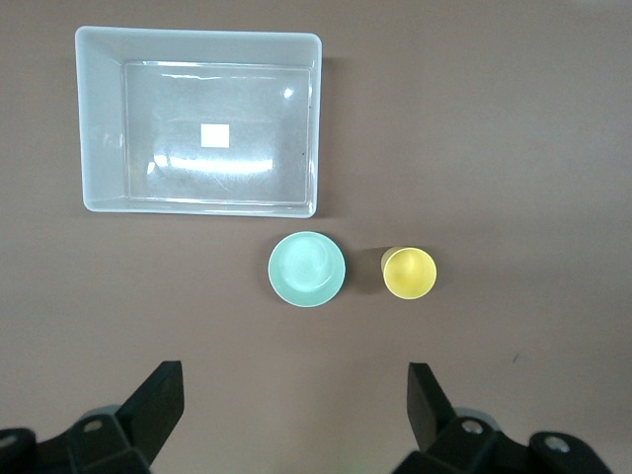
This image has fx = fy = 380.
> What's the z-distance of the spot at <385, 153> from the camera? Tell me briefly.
Roughly 61.4cm.
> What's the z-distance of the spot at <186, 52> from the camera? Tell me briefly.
Roughly 55.7cm.
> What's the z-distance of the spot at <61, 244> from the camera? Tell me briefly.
Roughly 62.7cm.
